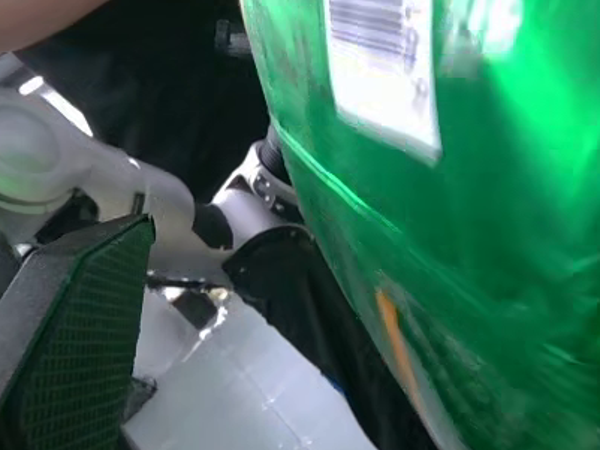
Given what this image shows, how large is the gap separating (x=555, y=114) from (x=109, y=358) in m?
0.070

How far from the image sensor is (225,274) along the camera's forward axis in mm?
403

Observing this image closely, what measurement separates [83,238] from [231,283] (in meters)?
0.329

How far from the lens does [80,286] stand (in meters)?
0.073

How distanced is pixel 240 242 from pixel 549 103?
333mm

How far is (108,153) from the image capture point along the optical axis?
323 millimetres

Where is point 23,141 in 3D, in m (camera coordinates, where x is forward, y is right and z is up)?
(0.270, -0.128, 0.039)

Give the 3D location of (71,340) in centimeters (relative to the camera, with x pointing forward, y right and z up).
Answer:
(7.0, -2.7, -1.4)

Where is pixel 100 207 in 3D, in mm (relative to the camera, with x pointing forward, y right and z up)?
(302, -102, 9)

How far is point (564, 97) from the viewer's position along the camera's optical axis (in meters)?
0.077

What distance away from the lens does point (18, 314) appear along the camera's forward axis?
0.068m

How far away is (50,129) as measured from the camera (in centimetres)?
28.5

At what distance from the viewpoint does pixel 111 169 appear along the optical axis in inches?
12.37

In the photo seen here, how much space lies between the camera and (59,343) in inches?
2.64

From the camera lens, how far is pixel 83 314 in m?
0.074
